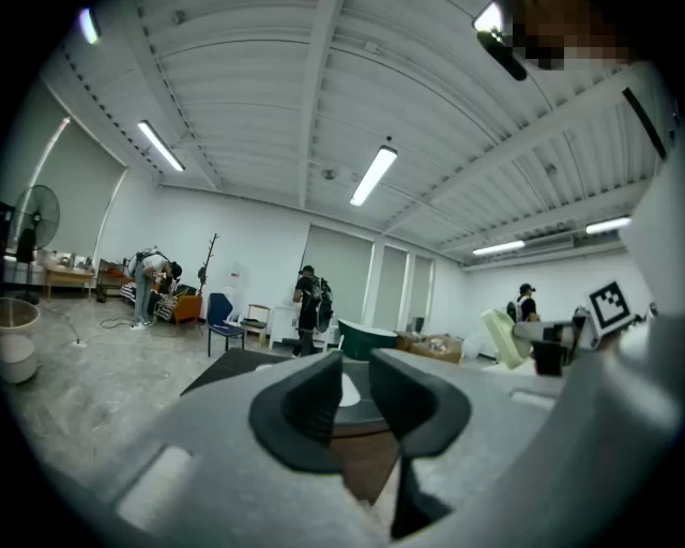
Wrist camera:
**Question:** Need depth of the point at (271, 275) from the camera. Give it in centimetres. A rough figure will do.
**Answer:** approximately 296 cm

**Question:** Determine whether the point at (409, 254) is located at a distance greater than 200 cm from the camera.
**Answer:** yep

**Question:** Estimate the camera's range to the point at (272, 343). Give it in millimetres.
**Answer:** approximately 2360 mm

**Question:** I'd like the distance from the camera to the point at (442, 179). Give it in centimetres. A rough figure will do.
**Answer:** approximately 185 cm

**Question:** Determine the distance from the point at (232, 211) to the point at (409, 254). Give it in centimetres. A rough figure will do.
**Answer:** approximately 418 cm

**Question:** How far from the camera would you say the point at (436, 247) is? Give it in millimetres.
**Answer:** approximately 3828 mm

